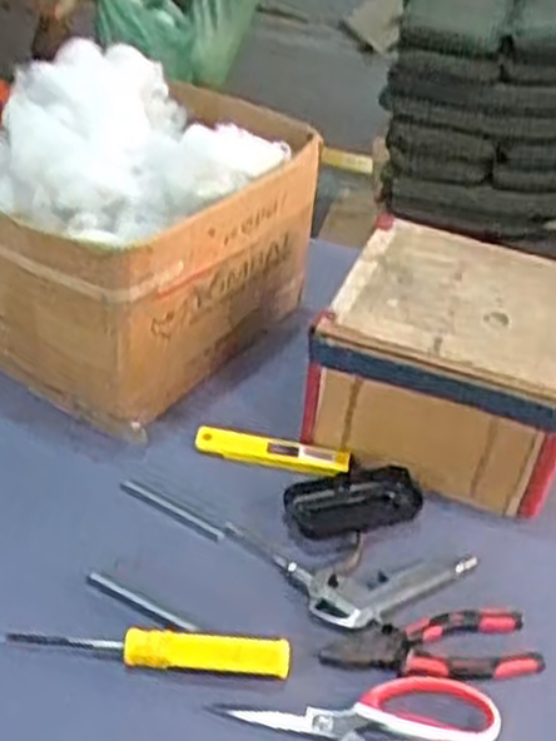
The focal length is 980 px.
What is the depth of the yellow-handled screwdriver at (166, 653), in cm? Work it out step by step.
Edge pixels: (4, 637), (291, 660)
Real span parallel to the image plane ≈ 20.1 cm
Apparent span = √((291 − 4)² + (660 − 637)²) = 288 px
Depth = focal length × real span ÷ apparent span = 980 × 20.1 ÷ 288 = 68.4 cm
